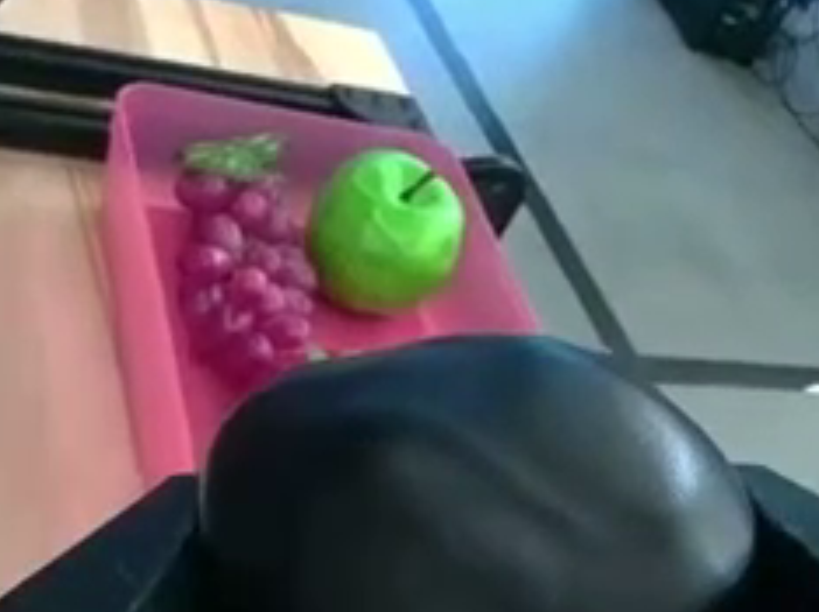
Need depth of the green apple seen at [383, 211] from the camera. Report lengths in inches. 21.9 in
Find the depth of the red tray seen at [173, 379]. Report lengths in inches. 17.0 in
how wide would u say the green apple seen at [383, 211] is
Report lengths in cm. 7.6 cm
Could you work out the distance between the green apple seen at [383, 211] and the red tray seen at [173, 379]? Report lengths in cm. 16.7 cm
